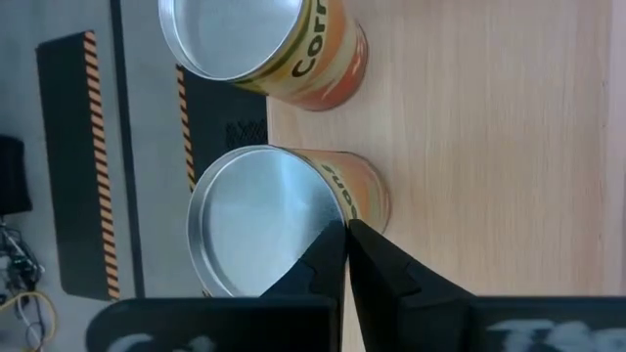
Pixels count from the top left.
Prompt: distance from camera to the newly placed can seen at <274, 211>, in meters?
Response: Close to 0.121 m.

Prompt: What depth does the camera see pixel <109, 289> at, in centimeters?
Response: About 176.5 cm from the camera.

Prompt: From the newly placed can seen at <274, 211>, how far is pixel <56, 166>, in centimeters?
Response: Around 226.2 cm.

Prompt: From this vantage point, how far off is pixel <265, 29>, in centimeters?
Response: It's roughly 11.1 cm from the lens.

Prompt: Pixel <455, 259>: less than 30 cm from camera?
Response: yes

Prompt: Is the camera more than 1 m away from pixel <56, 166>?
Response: yes

